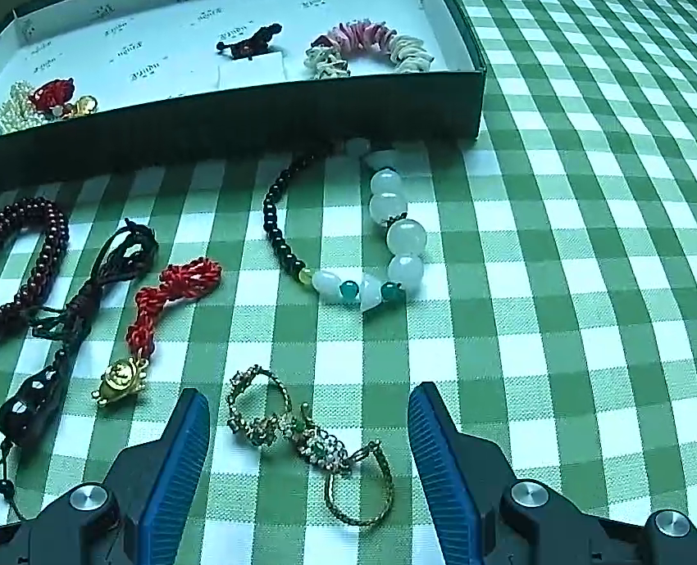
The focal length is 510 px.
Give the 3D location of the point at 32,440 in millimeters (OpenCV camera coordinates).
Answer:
(-105, 54, 138)

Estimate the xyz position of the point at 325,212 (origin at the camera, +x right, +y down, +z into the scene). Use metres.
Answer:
(-0.009, -0.026, 0.188)

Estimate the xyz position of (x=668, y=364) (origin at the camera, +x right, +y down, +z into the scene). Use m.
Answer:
(0.108, 0.028, 0.142)

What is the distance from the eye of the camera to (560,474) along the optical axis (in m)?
0.13

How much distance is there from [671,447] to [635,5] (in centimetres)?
32.8

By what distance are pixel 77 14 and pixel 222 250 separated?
0.30 meters

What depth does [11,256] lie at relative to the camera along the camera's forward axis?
0.622 feet

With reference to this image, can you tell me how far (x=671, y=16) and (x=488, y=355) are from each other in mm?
332

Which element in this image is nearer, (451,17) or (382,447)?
(382,447)

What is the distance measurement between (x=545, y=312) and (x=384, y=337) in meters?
0.05

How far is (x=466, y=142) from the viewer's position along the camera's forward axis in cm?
20.5

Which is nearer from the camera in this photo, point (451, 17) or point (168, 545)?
point (168, 545)

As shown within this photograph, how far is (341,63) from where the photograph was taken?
21.8 centimetres

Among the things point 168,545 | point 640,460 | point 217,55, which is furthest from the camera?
point 217,55

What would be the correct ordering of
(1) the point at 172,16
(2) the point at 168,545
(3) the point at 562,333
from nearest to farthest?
(2) the point at 168,545 → (3) the point at 562,333 → (1) the point at 172,16

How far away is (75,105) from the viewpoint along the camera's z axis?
241 millimetres

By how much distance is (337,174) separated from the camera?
200 mm

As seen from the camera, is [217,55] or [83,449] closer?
[83,449]

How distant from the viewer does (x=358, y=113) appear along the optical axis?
0.19 m

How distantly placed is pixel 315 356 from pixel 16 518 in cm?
11.6

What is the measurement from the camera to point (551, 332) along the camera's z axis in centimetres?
15.3

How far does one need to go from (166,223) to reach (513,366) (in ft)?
0.46

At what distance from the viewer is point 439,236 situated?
0.18 metres
